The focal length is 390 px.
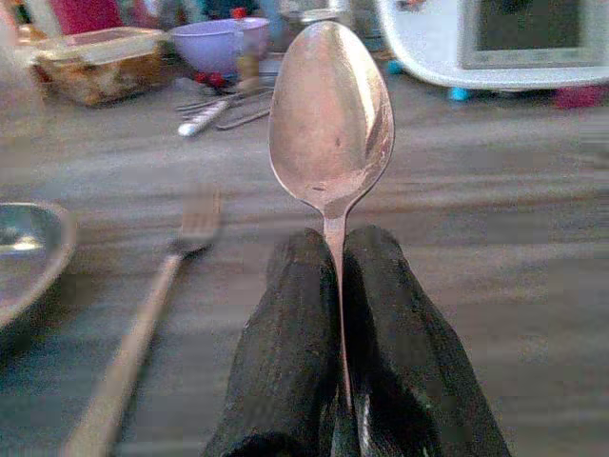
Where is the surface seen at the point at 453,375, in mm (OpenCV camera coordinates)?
(23, 24, 59)

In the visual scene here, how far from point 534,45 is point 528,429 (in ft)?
1.125

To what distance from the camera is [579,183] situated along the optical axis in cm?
24.4

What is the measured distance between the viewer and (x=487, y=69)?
0.354m

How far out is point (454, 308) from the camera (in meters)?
0.168

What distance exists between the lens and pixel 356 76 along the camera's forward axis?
126 mm

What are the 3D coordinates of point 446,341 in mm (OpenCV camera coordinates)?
(24, 20, 64)

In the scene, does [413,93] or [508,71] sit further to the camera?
[413,93]

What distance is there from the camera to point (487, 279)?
7.14 inches

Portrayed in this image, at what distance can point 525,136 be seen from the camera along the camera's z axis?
30.6 cm

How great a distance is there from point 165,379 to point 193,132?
26.5 centimetres

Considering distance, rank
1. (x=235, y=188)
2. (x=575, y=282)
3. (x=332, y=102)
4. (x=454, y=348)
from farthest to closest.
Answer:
(x=235, y=188) > (x=575, y=282) > (x=332, y=102) > (x=454, y=348)

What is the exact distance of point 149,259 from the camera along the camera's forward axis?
21.0 centimetres

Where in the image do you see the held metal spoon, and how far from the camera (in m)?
(332, 114), 0.126 m

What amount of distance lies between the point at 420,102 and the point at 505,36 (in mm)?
91

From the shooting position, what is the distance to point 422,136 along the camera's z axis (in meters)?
0.321

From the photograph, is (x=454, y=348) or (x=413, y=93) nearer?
(x=454, y=348)

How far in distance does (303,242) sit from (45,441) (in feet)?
0.397
